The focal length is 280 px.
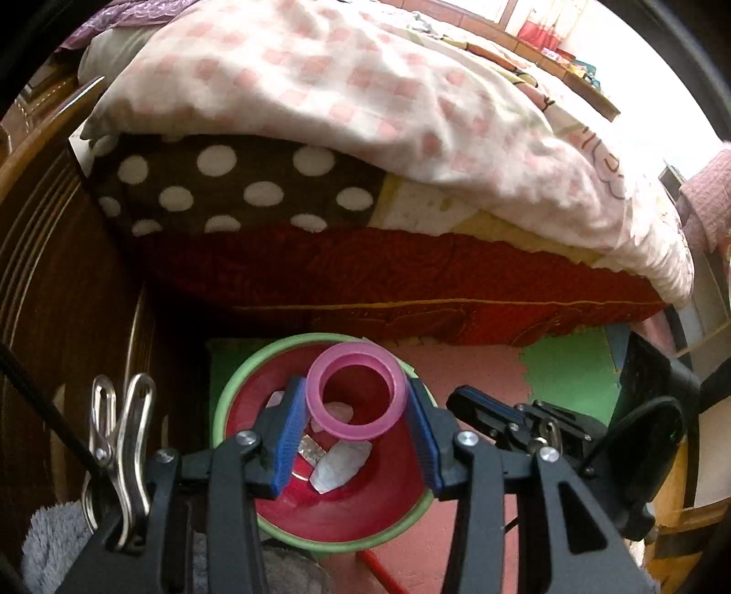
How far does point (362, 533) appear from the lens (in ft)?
0.776

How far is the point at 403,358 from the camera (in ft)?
1.931

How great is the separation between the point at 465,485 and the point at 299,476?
1.511 ft

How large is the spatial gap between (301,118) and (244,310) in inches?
10.66

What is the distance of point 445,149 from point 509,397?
616mm

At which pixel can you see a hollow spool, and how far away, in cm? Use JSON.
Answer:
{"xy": [357, 396], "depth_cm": 46.4}

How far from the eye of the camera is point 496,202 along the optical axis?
0.706 feet

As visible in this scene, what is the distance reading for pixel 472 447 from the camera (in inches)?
2.78

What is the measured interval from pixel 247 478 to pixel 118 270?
25.8 cm

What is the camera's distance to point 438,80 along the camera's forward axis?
0.154m

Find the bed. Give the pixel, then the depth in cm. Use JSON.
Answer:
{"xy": [411, 270], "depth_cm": 34.9}

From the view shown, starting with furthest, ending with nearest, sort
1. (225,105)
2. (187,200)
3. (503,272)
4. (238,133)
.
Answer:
(503,272)
(187,200)
(238,133)
(225,105)

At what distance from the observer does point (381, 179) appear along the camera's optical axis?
21.6 cm

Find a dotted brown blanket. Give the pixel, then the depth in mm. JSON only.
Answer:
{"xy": [238, 188], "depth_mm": 198}

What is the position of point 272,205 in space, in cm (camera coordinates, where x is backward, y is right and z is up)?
(-21.9, -6.8, 9.0)

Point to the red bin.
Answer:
(320, 512)

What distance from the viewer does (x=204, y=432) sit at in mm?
424

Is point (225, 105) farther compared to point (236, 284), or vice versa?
point (236, 284)

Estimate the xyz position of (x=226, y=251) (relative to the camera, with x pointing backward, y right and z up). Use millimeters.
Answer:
(-258, -127, 61)

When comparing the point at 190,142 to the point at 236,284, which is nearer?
the point at 190,142

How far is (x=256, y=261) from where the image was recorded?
280mm
